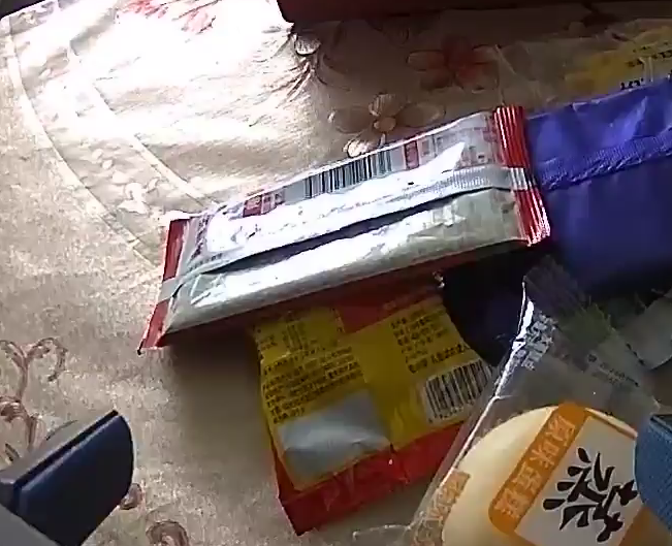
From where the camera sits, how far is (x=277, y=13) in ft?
1.154

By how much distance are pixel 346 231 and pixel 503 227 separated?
0.157 feet

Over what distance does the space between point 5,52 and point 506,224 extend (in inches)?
11.98

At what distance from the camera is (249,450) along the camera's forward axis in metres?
0.224

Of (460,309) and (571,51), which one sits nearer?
(460,309)

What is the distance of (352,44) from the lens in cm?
32.7

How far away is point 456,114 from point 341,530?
16.4cm

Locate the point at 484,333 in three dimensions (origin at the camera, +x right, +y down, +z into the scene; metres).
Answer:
(0.041, 0.017, 0.209)

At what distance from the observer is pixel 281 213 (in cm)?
24.7

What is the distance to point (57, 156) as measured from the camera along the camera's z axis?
31.9 centimetres

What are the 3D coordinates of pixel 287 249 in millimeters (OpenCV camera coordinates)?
(-15, -7, 234)

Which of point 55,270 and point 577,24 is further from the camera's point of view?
point 577,24

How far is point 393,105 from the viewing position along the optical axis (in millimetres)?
299

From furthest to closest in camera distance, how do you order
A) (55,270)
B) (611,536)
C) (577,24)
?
(577,24) → (55,270) → (611,536)

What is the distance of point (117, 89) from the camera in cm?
33.8

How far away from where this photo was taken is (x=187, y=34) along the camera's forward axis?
354 millimetres

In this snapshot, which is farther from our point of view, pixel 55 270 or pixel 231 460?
pixel 55 270

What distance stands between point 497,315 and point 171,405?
10.5cm

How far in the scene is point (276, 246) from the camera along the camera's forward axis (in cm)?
23.7

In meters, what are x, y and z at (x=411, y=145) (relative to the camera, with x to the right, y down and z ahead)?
(0.024, -0.041, 0.242)

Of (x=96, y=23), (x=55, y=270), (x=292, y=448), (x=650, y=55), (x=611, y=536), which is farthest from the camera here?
(x=96, y=23)

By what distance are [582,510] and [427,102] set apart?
0.185 m

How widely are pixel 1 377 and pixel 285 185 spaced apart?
0.122 m
